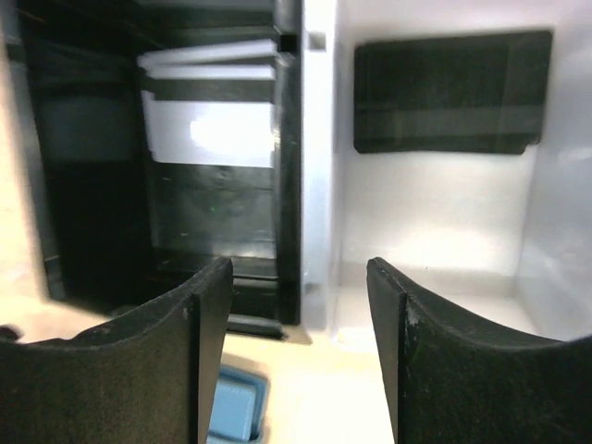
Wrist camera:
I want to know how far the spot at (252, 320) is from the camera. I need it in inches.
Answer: Approx. 7.4in.
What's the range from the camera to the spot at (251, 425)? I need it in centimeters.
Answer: Approx. 24.1cm.
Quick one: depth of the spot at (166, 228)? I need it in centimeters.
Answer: Approx. 23.4cm.
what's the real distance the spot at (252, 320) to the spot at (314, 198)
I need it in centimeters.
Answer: Approx. 8.7cm.
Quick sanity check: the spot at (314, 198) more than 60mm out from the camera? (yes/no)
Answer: Yes.
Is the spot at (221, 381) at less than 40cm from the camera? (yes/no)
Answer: Yes.
